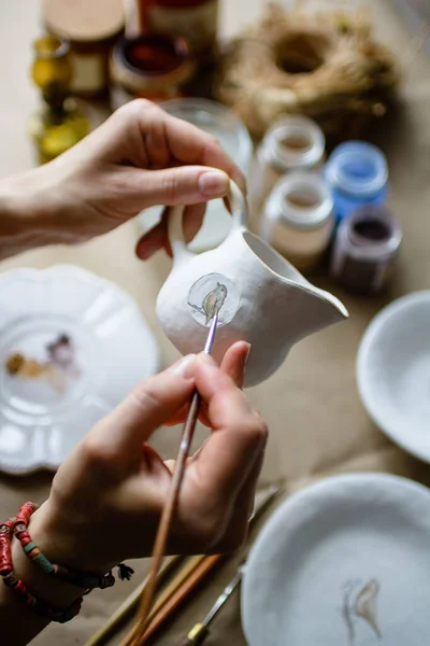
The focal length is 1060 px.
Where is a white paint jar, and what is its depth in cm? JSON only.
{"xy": [299, 219], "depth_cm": 73.9}
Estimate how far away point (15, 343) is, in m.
0.716
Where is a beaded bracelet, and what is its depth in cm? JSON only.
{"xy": [61, 569], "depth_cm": 54.2}
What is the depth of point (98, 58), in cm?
82.4
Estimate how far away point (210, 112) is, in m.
0.798
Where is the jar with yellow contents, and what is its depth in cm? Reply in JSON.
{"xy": [55, 101], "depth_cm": 77.9}
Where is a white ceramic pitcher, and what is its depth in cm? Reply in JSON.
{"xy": [241, 297], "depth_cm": 56.1}
